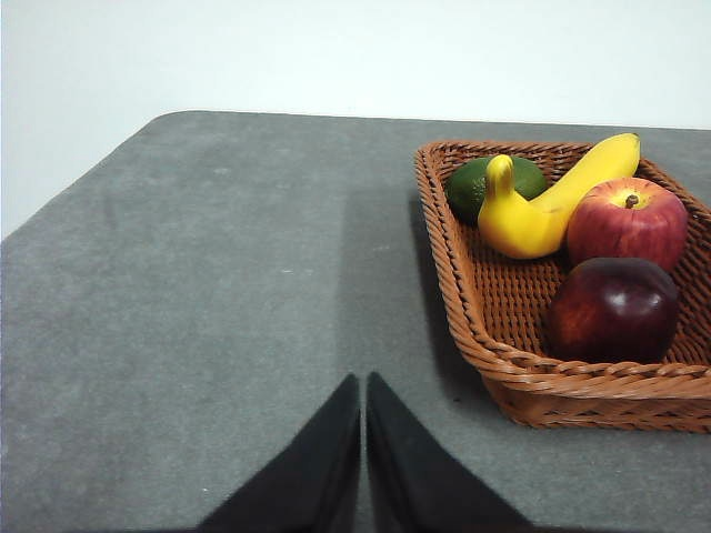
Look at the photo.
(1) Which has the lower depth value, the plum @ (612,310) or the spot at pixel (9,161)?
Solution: plum @ (612,310)
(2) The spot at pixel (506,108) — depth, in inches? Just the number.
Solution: 27.7
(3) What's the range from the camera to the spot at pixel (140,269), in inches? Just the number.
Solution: 14.4
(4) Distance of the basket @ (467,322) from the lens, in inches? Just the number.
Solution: 9.2
